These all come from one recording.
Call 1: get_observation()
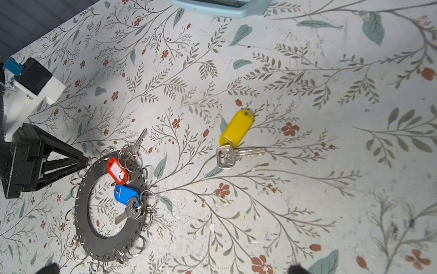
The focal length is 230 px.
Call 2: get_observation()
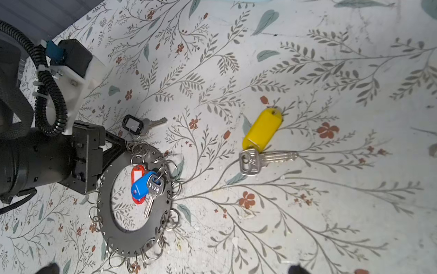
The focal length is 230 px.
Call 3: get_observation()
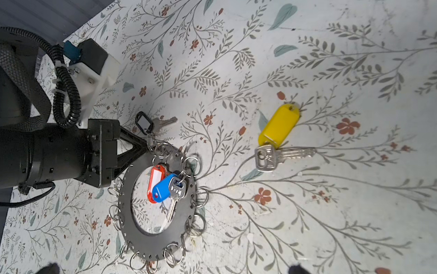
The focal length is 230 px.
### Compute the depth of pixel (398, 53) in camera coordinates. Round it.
22 centimetres

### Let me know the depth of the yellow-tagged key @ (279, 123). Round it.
24 centimetres

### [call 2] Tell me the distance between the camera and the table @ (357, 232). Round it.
20 centimetres

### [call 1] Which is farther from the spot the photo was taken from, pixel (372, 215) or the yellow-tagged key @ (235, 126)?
the yellow-tagged key @ (235, 126)

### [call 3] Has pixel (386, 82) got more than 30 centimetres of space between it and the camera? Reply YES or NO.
NO

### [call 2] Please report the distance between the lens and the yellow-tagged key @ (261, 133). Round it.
24 centimetres

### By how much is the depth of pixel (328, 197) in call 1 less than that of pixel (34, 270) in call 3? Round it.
18 centimetres

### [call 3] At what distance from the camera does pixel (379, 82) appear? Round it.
22 centimetres

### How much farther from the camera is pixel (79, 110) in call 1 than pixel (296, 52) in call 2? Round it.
15 centimetres

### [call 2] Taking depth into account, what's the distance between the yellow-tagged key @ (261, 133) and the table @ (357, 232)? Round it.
10 centimetres

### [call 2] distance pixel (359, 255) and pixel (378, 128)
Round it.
9 centimetres

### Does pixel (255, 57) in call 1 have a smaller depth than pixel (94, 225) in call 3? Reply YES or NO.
YES

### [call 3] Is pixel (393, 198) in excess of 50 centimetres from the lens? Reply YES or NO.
NO

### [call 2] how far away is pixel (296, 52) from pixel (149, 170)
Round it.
21 centimetres

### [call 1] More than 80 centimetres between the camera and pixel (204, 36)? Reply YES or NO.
NO

